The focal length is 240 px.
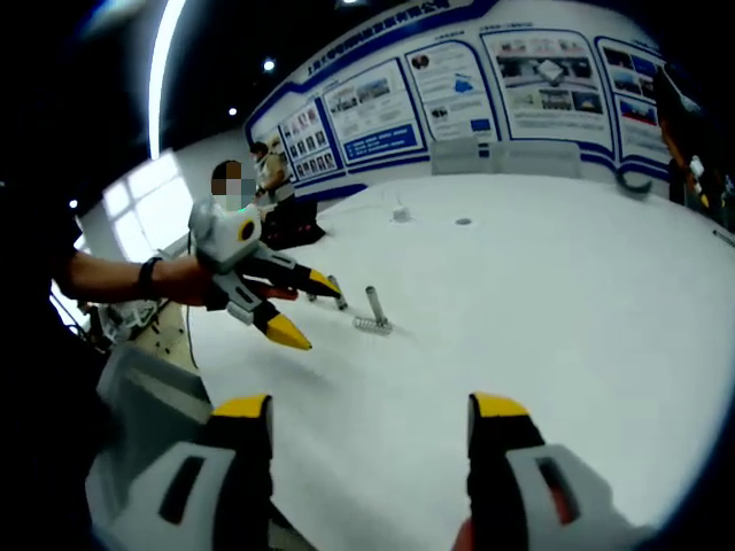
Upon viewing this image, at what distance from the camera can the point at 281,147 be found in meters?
3.268

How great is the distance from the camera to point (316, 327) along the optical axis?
35.1 centimetres

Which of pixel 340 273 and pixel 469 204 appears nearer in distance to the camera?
pixel 340 273

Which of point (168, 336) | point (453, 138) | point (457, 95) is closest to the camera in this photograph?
point (457, 95)

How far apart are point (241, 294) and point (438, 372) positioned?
21.9 centimetres

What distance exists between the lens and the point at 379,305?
30.3 centimetres

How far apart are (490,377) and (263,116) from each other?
4.508 m

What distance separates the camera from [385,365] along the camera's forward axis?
0.845 ft

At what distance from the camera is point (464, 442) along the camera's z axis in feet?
0.520

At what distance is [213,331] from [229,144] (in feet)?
15.669

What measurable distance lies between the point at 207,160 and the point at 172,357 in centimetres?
352.8

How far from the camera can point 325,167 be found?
118.76 inches

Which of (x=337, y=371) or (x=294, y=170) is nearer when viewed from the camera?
(x=337, y=371)

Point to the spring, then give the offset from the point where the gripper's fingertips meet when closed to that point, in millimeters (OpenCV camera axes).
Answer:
[370,327], offset (-5, -4, 193)

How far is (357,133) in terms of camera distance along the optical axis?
7.830 feet

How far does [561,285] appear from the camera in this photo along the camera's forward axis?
0.859 feet

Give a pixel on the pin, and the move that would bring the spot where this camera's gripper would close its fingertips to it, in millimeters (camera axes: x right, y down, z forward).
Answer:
(372, 301), offset (-3, -41, 171)

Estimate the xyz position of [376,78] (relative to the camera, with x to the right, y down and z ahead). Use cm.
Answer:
(4.7, -208.5, 178.2)

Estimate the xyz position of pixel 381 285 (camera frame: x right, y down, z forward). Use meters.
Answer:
(0.017, 0.001, 0.397)
